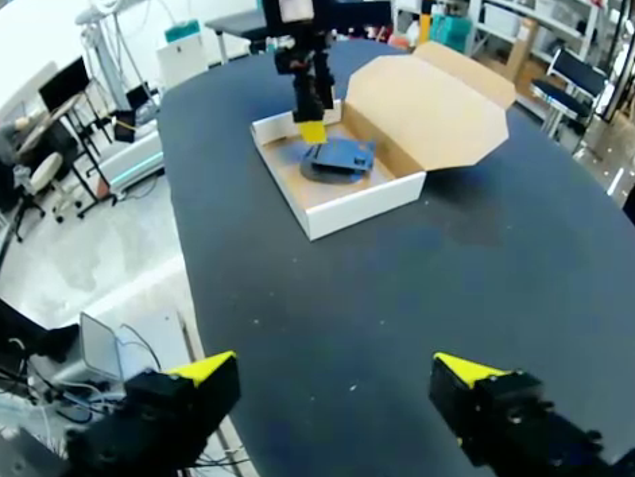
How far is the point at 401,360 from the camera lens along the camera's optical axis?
0.215m

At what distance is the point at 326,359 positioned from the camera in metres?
0.220

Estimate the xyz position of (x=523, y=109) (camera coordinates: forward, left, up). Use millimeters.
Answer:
(1932, -1915, 1248)

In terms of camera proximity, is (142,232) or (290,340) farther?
(142,232)

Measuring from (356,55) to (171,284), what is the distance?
114.4 centimetres

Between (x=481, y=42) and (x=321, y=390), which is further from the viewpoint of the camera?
(x=481, y=42)

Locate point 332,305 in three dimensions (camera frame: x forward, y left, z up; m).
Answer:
(0.249, -0.013, -0.060)

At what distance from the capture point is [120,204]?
59.87 inches

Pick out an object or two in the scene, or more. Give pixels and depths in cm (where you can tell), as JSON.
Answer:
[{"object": "grey-blue metal phone stand", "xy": [336, 155], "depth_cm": 33.6}, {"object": "box", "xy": [345, 194]}]

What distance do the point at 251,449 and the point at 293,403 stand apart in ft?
0.181

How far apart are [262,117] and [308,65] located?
0.271 m

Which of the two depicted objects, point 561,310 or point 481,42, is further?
point 481,42

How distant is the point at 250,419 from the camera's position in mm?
192

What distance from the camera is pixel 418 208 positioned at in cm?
31.3

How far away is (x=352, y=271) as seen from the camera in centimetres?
26.9

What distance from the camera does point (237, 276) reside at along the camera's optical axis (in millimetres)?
274

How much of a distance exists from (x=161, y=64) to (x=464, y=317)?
3092mm

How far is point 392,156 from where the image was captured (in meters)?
0.330
